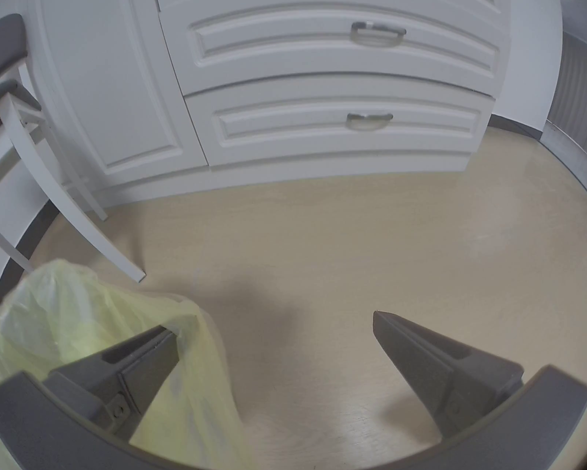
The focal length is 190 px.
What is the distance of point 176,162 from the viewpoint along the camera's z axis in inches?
16.60

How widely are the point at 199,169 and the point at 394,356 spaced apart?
1.746ft

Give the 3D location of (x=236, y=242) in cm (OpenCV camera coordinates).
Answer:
(-11.9, 1.7, 39.1)

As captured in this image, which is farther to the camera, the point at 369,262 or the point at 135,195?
the point at 135,195

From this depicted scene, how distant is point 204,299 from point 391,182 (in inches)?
20.75

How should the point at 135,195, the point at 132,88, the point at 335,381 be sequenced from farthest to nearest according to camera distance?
the point at 135,195 → the point at 132,88 → the point at 335,381

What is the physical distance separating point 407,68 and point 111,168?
2.630ft

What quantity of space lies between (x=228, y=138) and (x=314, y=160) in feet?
0.713

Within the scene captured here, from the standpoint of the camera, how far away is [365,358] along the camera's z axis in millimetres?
244

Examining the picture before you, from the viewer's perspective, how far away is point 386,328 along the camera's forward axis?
8.3 centimetres

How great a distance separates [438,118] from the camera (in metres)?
0.360

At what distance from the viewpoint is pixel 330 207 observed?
0.435m

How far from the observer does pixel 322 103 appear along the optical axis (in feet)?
1.136

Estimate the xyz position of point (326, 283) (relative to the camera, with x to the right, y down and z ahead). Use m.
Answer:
(0.058, 0.083, 0.323)

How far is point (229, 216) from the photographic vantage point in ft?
1.445

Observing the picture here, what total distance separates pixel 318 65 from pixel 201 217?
16.83 inches

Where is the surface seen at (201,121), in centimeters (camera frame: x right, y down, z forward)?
(-20.0, -24.8, 35.0)

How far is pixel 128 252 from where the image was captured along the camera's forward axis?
0.386m

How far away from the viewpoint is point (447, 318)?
0.850 ft

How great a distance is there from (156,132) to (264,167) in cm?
28.7

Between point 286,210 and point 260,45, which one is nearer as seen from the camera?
point 260,45

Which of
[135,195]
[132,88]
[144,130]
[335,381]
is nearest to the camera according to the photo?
[335,381]
